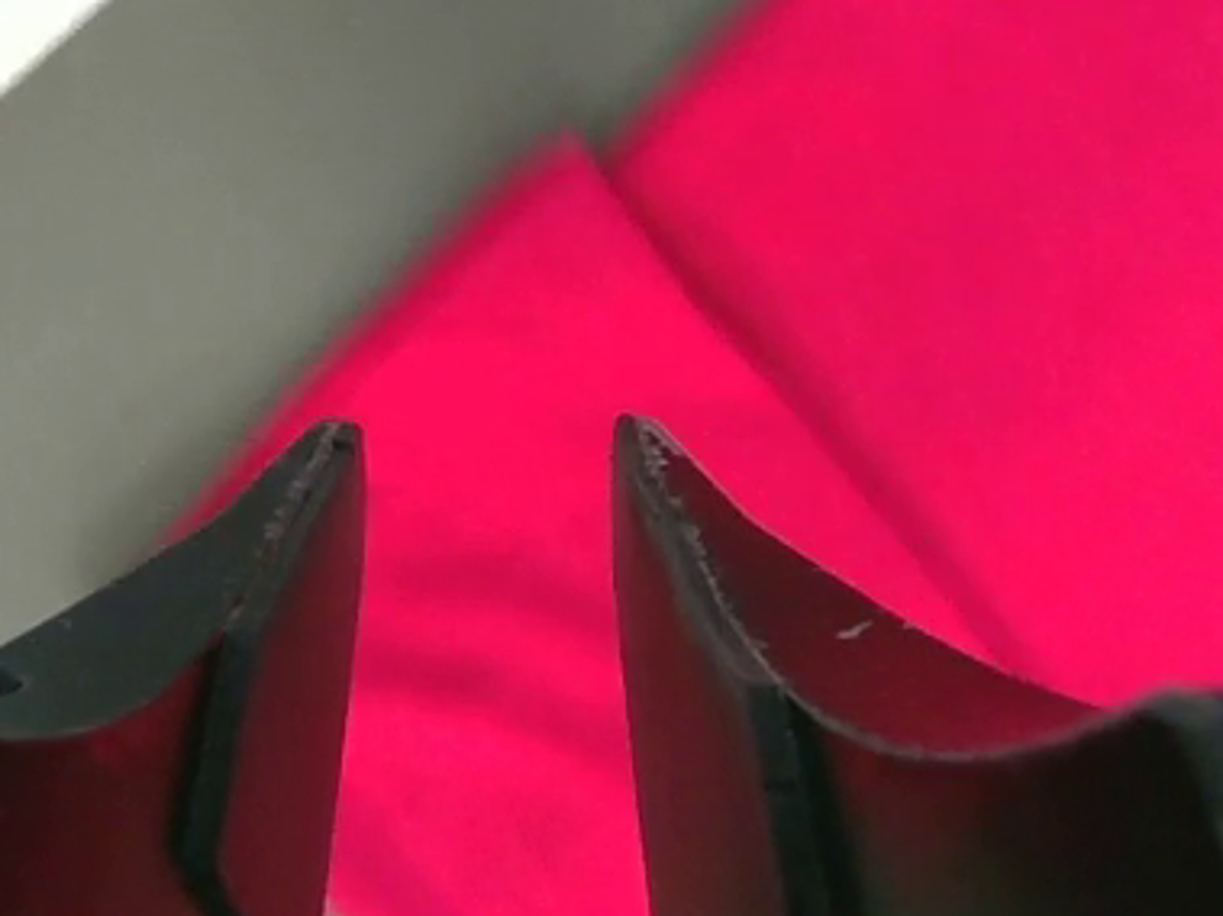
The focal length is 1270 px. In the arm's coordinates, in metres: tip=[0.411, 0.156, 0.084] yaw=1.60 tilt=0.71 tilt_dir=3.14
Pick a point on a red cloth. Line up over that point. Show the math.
Red cloth: pixel (1072, 204)
Going straight down, the gripper lands at: (477, 341)
Offset right in the picture ≈ 0.098 m
Offset up in the picture ≈ 0.022 m
Picture right, in the arm's axes = (cos(yaw), sin(yaw)) = (cos(1.60), sin(1.60)) = (-0.029, 1.000)
Picture up, in the arm's axes = (-sin(yaw), cos(yaw)) = (-1.000, -0.029)
Move = offset right * picture right + offset up * picture up = 0.098 * (-0.029, 1.000) + 0.022 * (-1.000, -0.029) = (-0.025, 0.097) m
Goal = tip + move = (0.411, 0.156) + (-0.025, 0.097) = (0.386, 0.253) m
Distance to move = sqrt((-0.025)^2 + 0.097^2) = 0.100 m
Lined up before the move (within 0.02 m)? 0.100 >= 0.02, so no
